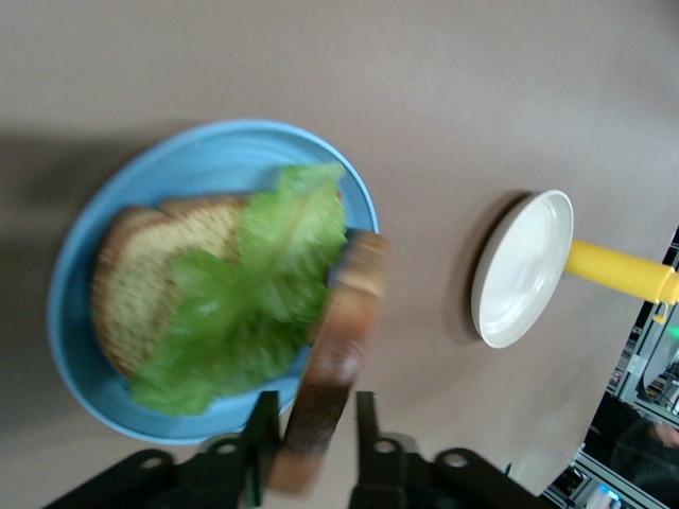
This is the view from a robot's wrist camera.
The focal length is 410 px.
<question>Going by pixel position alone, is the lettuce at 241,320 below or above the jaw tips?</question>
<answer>above</answer>
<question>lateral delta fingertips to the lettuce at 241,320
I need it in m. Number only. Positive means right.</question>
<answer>-0.050</answer>
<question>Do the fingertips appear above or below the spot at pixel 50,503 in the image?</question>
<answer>above</answer>
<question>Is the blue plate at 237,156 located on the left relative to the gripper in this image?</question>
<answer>yes</answer>
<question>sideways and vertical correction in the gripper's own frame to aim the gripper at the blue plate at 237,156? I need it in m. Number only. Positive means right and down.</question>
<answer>(-0.047, -0.113)</answer>
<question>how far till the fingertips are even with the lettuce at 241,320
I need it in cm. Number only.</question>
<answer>8.1</answer>
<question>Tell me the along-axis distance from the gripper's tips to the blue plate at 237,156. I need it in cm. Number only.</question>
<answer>7.0</answer>
